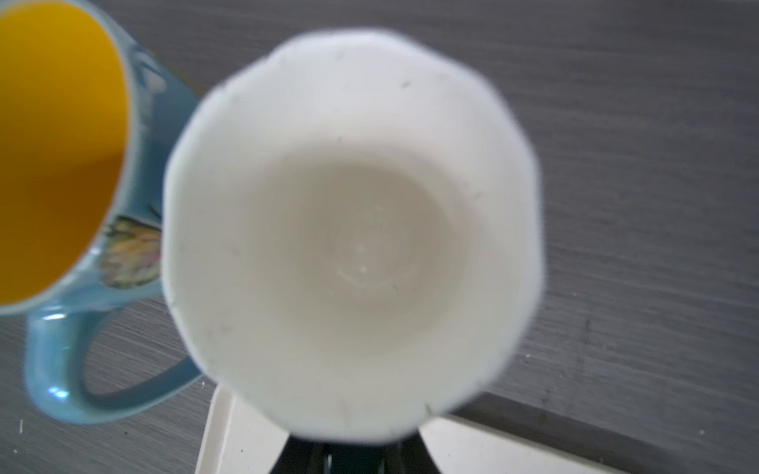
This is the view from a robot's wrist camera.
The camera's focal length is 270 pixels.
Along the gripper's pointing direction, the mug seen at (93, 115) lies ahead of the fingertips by 2in.
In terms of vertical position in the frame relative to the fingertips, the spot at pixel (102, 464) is further down.
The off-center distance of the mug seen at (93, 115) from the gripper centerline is 4in to the left.
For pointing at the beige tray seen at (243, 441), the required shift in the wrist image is down.
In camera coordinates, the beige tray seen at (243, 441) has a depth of 7in.
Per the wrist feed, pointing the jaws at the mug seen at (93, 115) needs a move up.
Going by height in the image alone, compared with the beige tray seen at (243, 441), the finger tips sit higher.
